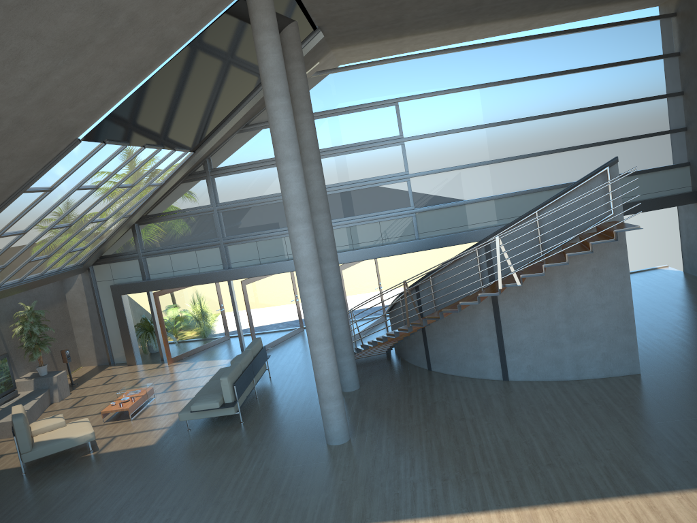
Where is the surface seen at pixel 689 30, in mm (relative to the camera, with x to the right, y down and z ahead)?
(8155, -5515, 14449)

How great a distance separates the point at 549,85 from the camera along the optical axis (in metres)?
15.0

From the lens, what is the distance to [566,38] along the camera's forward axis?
14881 mm

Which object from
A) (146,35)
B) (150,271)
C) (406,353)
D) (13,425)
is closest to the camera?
(146,35)

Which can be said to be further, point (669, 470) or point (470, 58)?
point (470, 58)

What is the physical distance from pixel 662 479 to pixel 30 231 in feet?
35.3

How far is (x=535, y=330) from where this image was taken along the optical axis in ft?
34.1

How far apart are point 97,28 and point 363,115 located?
8.72m

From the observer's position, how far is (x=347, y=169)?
592 inches

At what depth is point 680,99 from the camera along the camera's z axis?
50.1ft

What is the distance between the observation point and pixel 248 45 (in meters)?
10.3

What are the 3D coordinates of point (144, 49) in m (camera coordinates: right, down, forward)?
(-2.69, -2.80, 7.96)

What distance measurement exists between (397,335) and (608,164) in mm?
4489

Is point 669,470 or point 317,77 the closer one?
point 669,470

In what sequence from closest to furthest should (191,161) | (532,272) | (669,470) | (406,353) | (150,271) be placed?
(669,470) → (532,272) → (406,353) → (191,161) → (150,271)

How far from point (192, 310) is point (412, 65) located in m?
8.79

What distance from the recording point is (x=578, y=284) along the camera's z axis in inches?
396

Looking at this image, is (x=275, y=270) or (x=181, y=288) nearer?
(x=275, y=270)

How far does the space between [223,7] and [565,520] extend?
7.81 metres

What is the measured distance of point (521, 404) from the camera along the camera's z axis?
9.69 m

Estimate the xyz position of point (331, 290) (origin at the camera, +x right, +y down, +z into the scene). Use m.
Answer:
(-0.31, 0.55, 11.39)

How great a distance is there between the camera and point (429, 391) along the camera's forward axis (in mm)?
10925

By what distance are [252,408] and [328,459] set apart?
313cm
